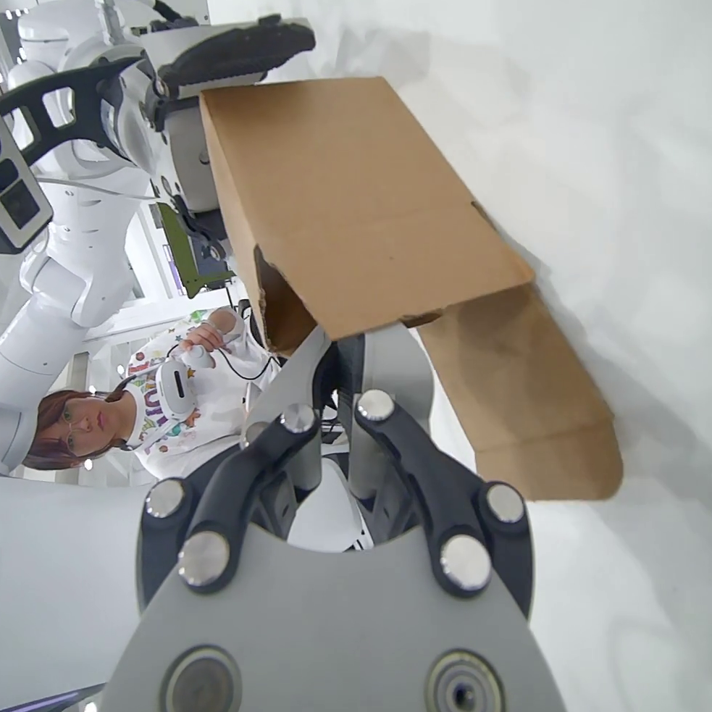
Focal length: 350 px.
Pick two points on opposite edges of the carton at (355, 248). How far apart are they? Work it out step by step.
Actual size ≈ 19.6 cm
Endpoints: (231, 87), (547, 498)
Size in pixels = sqrt((547 - 231)^2 + (498 - 87)^2) = 518 px
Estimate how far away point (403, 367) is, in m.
0.092
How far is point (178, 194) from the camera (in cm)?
18.3
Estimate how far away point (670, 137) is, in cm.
6.6
